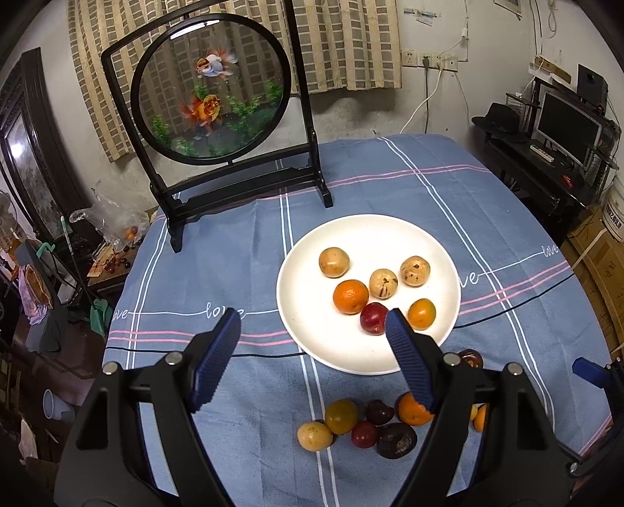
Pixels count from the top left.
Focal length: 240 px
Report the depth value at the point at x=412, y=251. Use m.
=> 0.355 meters.
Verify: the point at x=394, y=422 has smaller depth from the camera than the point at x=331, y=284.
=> Yep.
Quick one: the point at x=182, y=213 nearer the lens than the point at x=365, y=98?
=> Yep.
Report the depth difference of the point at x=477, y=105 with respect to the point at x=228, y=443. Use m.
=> 0.723 meters.
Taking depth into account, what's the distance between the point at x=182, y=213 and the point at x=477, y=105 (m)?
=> 1.490 meters.
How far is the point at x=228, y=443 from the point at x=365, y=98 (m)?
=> 1.235 meters.
